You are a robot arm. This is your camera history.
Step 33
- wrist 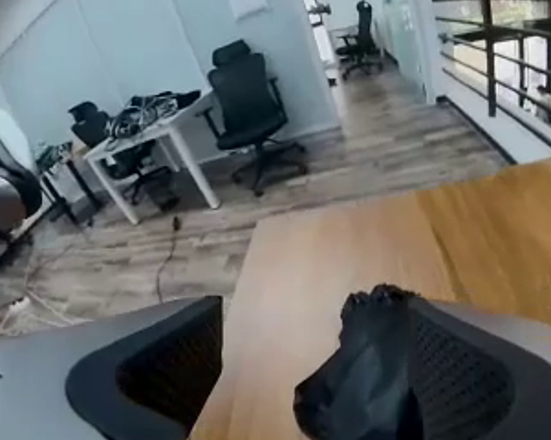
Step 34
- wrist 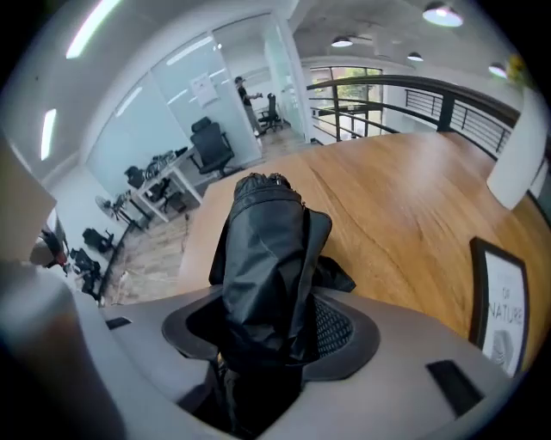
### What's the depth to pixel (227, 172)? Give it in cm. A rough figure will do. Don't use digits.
Two hundred fourteen centimetres

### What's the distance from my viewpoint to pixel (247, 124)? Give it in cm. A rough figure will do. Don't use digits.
One hundred eighty-six centimetres

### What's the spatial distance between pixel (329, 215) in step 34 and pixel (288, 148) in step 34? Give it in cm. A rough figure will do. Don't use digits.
Two hundred forty centimetres

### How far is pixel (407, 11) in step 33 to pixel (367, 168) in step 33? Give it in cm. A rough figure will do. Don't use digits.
One hundred fifty-four centimetres

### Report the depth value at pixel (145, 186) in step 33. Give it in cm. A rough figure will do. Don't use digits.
Two hundred eighty-two centimetres

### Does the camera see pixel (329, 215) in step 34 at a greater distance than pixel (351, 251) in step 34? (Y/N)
Y

